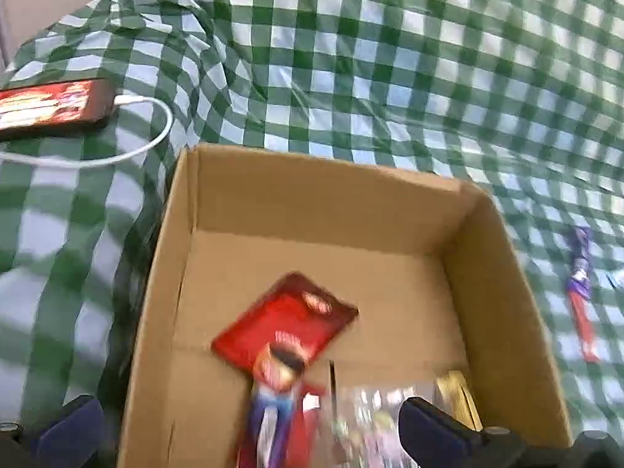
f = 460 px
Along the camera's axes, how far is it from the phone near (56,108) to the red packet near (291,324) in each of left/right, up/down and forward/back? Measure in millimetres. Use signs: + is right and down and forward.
[+188, +172, +61]
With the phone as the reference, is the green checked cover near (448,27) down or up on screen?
up
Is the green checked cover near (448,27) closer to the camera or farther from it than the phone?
farther
